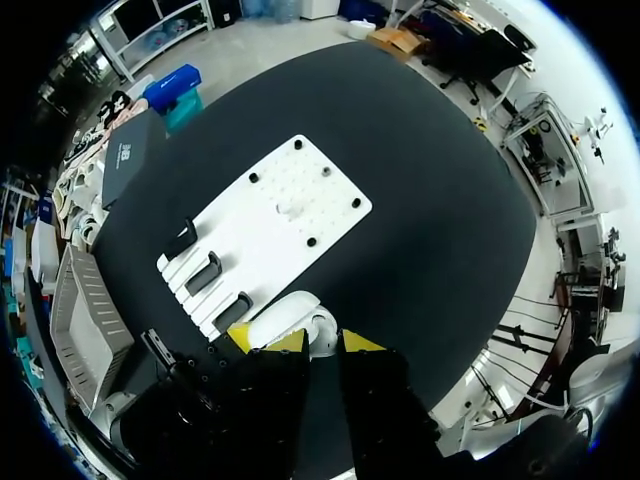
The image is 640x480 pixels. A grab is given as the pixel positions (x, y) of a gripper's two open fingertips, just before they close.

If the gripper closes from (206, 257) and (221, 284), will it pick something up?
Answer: Yes

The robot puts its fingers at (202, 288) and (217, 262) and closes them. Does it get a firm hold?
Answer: No

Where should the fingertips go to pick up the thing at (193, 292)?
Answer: [[200, 263], [219, 287]]

